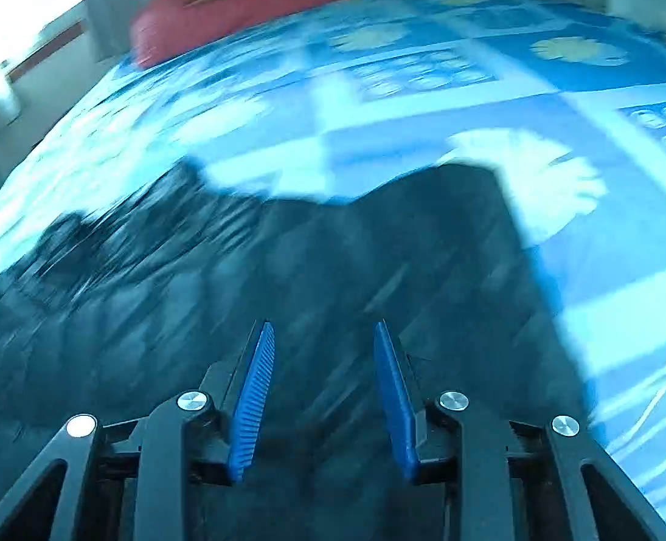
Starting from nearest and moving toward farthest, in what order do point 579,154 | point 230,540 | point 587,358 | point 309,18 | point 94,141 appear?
point 230,540
point 587,358
point 579,154
point 94,141
point 309,18

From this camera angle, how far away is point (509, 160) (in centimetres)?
24.9

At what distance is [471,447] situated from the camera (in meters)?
0.06

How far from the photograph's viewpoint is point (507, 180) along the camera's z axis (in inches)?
9.27

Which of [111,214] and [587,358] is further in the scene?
[111,214]

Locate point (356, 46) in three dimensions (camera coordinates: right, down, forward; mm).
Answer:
(38, -344, 504)

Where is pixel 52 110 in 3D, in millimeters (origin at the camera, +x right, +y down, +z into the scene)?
(-1426, -778, 1370)

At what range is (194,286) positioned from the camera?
0.21 metres

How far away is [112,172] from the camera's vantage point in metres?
0.43

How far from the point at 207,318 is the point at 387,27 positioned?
59.4cm

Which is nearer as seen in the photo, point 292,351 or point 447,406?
point 447,406

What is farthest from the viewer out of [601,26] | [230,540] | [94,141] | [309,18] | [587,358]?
[309,18]

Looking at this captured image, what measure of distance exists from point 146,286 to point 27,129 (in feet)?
6.80

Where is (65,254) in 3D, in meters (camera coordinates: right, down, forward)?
(-0.235, -0.009, 0.269)

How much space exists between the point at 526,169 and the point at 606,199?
6.4 centimetres

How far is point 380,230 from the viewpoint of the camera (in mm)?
199

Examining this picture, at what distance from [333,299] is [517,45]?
0.45 metres

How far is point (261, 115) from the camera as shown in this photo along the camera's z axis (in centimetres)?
39.9

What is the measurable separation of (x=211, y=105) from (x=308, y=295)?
0.41 meters

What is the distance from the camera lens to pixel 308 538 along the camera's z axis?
0.11m

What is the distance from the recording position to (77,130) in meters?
0.68

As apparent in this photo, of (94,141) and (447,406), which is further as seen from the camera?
(94,141)

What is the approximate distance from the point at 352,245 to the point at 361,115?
195 millimetres
